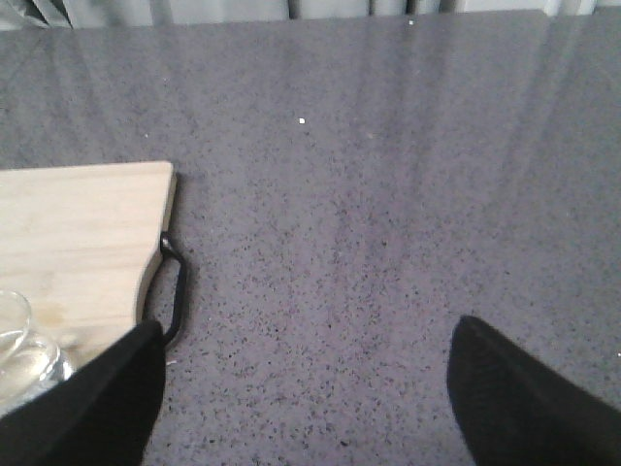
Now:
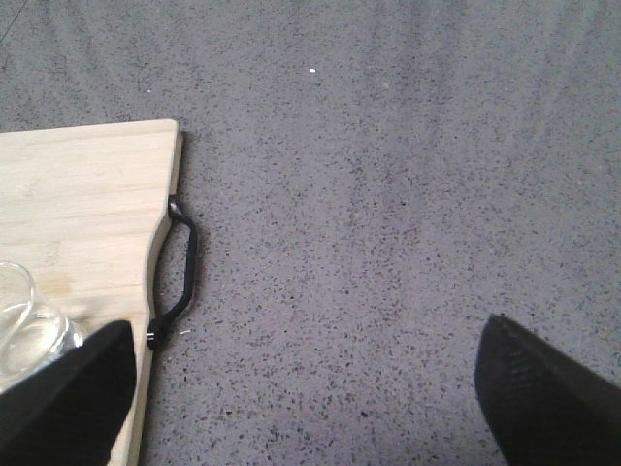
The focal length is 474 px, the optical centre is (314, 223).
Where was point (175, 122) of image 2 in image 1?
[170, 164]
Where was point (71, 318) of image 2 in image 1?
[61, 347]
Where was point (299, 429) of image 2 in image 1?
[280, 458]
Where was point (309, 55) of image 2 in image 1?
[298, 107]
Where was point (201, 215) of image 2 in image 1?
[191, 250]
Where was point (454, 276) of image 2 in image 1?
[431, 312]
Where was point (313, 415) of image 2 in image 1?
[294, 444]
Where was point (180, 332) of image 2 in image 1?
[167, 363]
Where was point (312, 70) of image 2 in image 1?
[302, 120]
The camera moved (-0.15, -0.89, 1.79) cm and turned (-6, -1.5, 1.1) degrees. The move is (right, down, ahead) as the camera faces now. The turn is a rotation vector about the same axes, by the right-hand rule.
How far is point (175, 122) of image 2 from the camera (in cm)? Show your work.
Match in image 1: (170, 164)
Lens distortion: small
With the camera's turn undone = (170, 164) rotated by (6, 1.5, -1.1) degrees = (179, 116)
Parallax in y = 116 - 122 = -6 px, too small to triangulate
Depth ≈ 38.2 cm
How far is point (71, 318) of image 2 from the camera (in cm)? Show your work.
Match in image 1: (61, 347)
Lens distortion: small
With the camera's turn undone = (61, 347) rotated by (6, 1.5, -1.1) degrees = (84, 298)
Parallax in y = 298 - 318 = -20 px
Pixels from centre = 298 - 223 = 75 px
Depth = (focal length · move down - pixels from centre · move ahead) / parallax = (474 · (-0.89) - 75 · 1.79) / (-20) = (-421.86 - 134.25) / (-20) = -556.11 / (-20) = 27.8 cm
